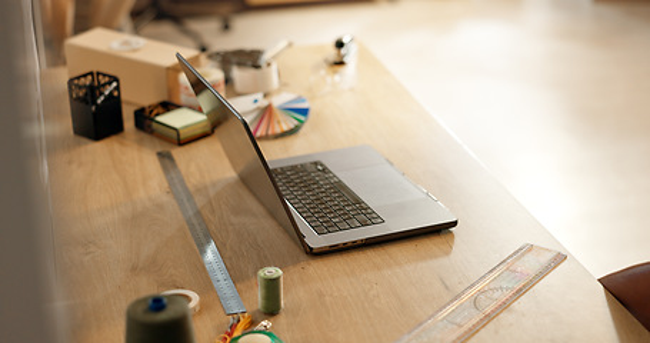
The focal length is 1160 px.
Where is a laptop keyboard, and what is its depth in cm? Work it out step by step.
Location: (323, 199)
Endpoints: (273, 169), (379, 223)
Span in the image = √((379 − 273)² + (223 − 169)²) = 119 px
Physical span ≈ 13.5 cm
Depth = focal length × physical span ÷ span in the image = 1160 × 13.5 ÷ 119 = 131.6 cm
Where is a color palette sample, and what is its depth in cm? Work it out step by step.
Location: (273, 113)
Endpoints: (235, 107), (307, 115)
Span in the image = √((307 − 235)² + (115 − 107)²) = 72 px
Physical span ≈ 9.7 cm
Depth = focal length × physical span ÷ span in the image = 1160 × 9.7 ÷ 72 = 156.3 cm
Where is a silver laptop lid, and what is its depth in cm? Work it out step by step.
Location: (240, 147)
Endpoints: (179, 53), (303, 246)
Span in the image = √((303 − 179)² + (246 − 53)²) = 229 px
Physical span ≈ 25.4 cm
Depth = focal length × physical span ÷ span in the image = 1160 × 25.4 ÷ 229 = 128.7 cm
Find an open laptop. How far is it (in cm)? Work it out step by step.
Location: (322, 186)
Endpoints: (176, 55), (453, 226)
Span in the image = √((453 − 176)² + (226 − 55)²) = 326 px
Physical span ≈ 36.6 cm
Depth = focal length × physical span ÷ span in the image = 1160 × 36.6 ÷ 326 = 130.2 cm
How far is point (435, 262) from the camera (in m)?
1.211
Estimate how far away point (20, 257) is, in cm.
71.6
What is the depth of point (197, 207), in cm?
132.5
